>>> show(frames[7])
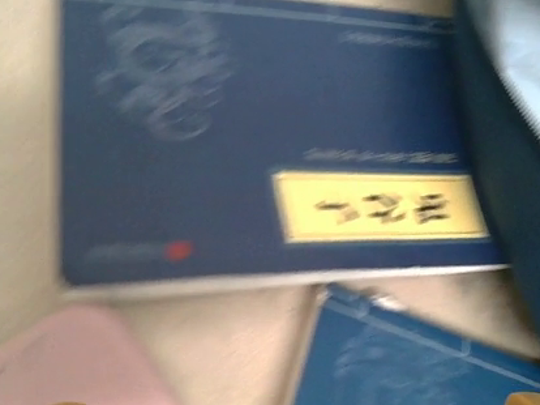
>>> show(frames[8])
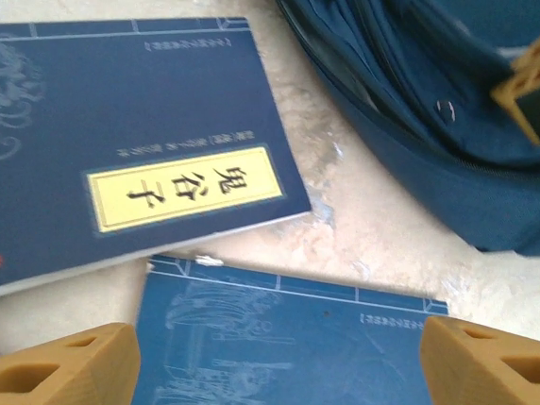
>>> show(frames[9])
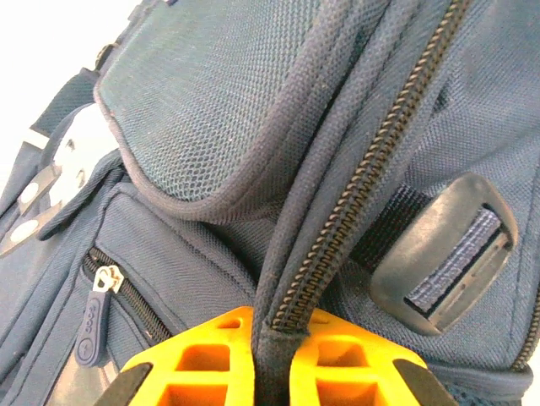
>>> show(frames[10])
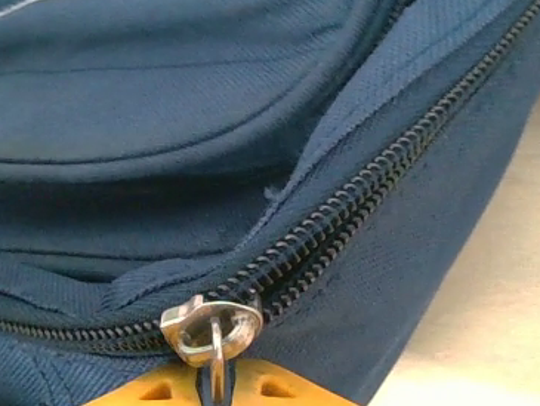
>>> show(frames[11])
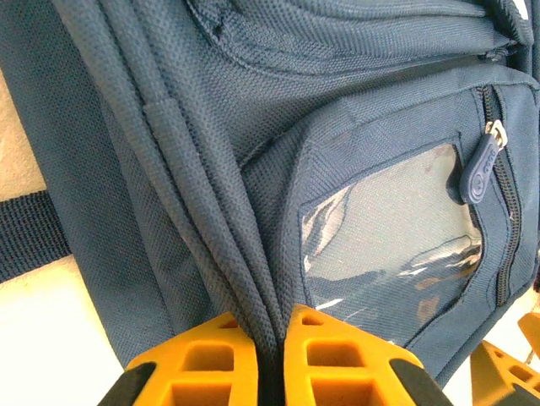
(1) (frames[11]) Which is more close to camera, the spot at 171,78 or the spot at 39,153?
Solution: The spot at 171,78
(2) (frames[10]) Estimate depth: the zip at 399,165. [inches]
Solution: Approximately 3.7 inches
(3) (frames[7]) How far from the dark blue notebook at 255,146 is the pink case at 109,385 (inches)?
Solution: Approximately 3.9 inches
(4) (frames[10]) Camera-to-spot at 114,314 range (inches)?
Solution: Approximately 3.3 inches
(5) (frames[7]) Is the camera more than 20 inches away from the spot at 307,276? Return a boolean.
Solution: False
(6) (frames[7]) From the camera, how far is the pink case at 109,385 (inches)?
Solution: Approximately 5.9 inches
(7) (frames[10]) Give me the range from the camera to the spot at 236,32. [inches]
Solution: Approximately 5.1 inches
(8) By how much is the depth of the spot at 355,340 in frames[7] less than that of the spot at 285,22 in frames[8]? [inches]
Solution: 2.0 inches
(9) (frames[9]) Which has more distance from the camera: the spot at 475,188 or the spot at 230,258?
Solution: The spot at 230,258
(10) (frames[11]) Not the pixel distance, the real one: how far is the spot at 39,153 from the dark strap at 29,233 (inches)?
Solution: Approximately 1.1 inches
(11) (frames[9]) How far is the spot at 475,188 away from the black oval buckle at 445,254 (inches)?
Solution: Approximately 0.7 inches
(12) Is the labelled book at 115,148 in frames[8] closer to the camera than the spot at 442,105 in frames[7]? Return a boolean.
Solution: True
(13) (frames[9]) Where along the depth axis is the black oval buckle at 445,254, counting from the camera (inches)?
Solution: Approximately 3.0 inches
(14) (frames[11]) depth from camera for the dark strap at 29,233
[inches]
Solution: Approximately 4.2 inches
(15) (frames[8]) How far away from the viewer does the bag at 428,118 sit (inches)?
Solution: Approximately 8.5 inches
